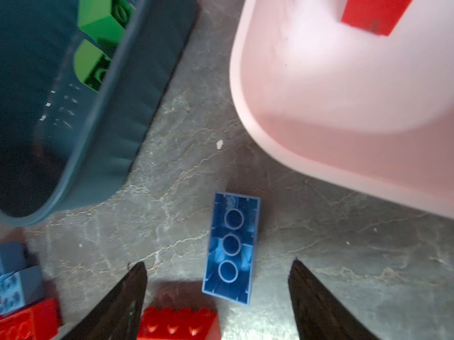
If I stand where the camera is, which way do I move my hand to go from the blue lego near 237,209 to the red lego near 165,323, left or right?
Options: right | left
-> left
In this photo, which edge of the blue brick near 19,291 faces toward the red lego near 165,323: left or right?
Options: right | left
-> right
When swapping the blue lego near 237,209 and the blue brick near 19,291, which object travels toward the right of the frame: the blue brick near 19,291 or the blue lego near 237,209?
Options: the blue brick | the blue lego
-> the blue brick
